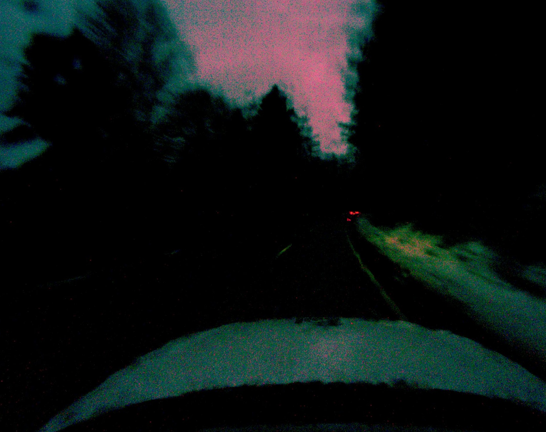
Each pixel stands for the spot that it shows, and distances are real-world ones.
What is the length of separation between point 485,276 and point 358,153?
23.2 meters

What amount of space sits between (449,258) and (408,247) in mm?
2962

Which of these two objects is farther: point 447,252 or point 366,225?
point 366,225

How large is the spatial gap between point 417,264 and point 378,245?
3.47 metres

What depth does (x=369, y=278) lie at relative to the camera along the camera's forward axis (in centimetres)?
661

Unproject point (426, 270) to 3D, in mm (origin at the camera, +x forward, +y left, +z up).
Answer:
(6401, -3688, -1279)

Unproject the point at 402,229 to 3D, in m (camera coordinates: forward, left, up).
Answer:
(14.22, -6.87, -0.72)

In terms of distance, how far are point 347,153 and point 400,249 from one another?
29675 millimetres

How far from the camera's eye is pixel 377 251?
982 centimetres

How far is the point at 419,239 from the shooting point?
10.6 metres

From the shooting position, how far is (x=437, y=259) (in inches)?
310

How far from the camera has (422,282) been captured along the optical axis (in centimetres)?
528

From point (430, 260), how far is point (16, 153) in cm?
4145

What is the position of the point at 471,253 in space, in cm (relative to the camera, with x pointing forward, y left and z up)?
(666, -509, -94)

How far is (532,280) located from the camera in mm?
4291

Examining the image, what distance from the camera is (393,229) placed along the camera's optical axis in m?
15.5

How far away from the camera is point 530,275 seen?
4.36 meters

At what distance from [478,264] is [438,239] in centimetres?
335

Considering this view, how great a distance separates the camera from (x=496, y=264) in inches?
216
